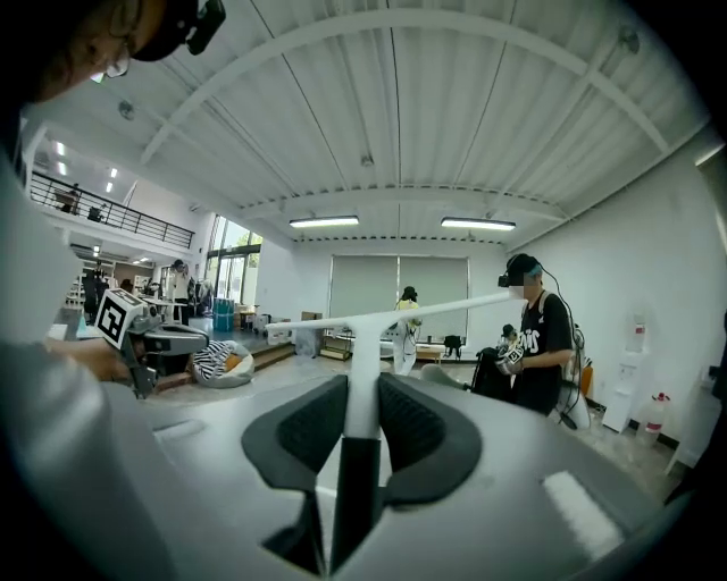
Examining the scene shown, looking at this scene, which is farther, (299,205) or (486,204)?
(299,205)

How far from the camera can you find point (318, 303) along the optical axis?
4649 mm

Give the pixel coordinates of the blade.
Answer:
(398, 313)

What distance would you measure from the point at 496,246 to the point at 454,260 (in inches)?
49.11

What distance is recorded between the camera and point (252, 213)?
276.1 centimetres

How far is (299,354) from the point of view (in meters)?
3.969

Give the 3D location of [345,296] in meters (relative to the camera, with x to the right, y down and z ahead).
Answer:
(-0.429, 0.177, 4.607)

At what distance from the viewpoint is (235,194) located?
7.657 feet

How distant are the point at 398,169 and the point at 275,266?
14.641ft

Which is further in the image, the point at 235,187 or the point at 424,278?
the point at 424,278

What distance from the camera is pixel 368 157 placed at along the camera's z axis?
170.8 cm

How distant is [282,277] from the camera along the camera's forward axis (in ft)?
16.050

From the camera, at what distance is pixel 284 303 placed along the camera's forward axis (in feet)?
15.762

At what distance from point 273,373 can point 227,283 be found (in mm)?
5081

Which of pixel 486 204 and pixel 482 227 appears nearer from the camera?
pixel 486 204

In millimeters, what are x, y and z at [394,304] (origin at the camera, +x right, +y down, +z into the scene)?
(850, 375, 4379)

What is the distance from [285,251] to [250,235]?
2.246 metres

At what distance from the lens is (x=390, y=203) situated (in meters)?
2.371
